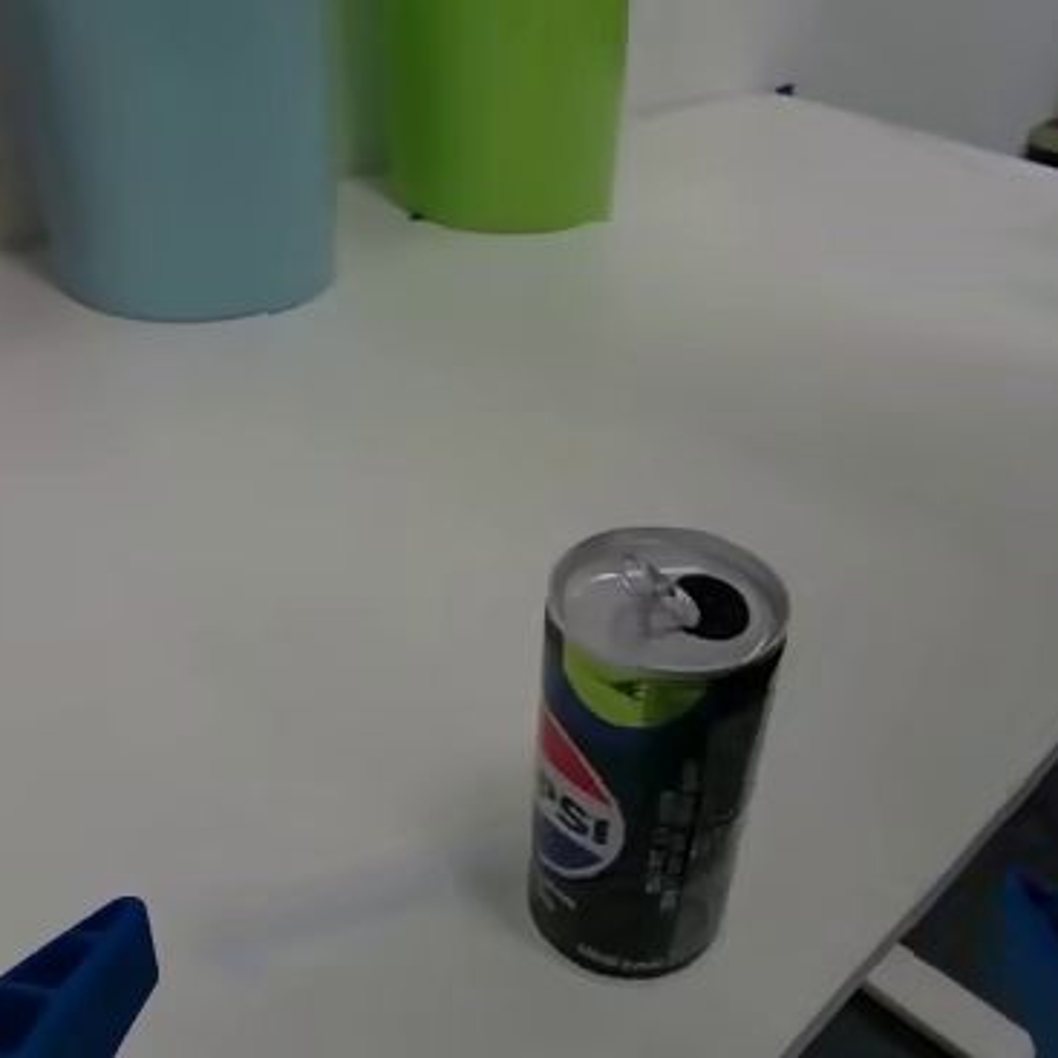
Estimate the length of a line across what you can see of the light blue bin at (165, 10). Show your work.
True size ≈ 14.6 cm
Edge pixels: (8, 53), (325, 37)
Size in pixels = √((325 - 8)² + (53 - 37)²) = 317 px
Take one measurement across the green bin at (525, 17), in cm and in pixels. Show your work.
True size ≈ 15.0 cm
Edge pixels: (381, 6), (628, 26)
Size in pixels = √((628 - 381)² + (26 - 6)²) = 248 px
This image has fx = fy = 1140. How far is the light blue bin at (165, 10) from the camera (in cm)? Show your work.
Distance from the camera = focal length × true size / size in pixels = 1140 × 14.6 / 317 = 52.5 cm
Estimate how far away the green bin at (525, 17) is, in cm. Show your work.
Distance from the camera = focal length × true size / size in pixels = 1140 × 15.0 / 248 = 69.0 cm
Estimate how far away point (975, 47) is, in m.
1.306
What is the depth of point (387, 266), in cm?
66.4
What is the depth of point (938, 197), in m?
0.841
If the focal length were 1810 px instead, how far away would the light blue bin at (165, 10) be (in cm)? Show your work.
Distance from the camera = focal length × true size / size in pixels = 1810 × 14.6 / 317 = 83.4 cm
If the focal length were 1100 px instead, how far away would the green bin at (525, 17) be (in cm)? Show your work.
Distance from the camera = focal length × true size / size in pixels = 1100 × 15.0 / 248 = 66.5 cm
